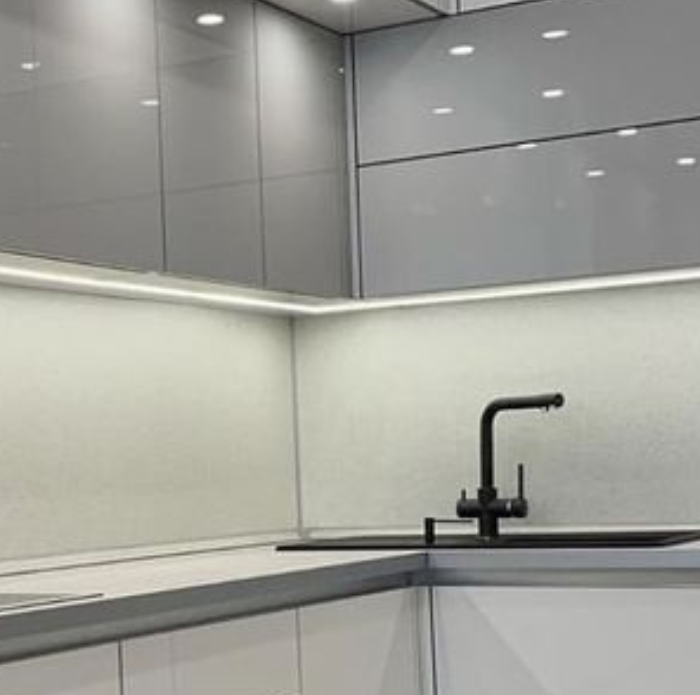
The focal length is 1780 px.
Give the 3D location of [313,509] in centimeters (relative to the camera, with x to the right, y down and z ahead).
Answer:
(-9, 42, 458)

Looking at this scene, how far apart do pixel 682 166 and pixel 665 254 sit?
19cm

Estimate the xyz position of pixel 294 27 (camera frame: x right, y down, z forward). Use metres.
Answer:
(-0.13, -0.72, 4.10)

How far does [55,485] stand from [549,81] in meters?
1.46

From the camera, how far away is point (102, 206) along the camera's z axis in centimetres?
325

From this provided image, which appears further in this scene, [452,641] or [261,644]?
[452,641]

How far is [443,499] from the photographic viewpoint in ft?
14.5

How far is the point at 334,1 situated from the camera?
13.2 feet

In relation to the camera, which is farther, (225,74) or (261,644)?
(225,74)

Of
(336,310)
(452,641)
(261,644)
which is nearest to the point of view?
(261,644)

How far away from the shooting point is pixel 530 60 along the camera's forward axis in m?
4.15

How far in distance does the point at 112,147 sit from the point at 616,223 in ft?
4.16

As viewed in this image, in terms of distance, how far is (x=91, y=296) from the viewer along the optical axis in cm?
378

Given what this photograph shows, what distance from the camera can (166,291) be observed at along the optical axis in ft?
12.9

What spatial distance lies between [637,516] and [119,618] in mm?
1884

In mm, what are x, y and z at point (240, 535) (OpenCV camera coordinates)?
(-266, 455, 4288)

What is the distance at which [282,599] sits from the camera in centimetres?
314

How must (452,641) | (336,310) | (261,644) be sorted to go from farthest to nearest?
(336,310)
(452,641)
(261,644)

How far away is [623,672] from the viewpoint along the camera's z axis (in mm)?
3550

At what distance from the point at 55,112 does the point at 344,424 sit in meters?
1.64

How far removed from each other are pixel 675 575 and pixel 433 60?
4.58 ft

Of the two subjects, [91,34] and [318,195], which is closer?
[91,34]

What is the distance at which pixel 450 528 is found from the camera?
14.6ft
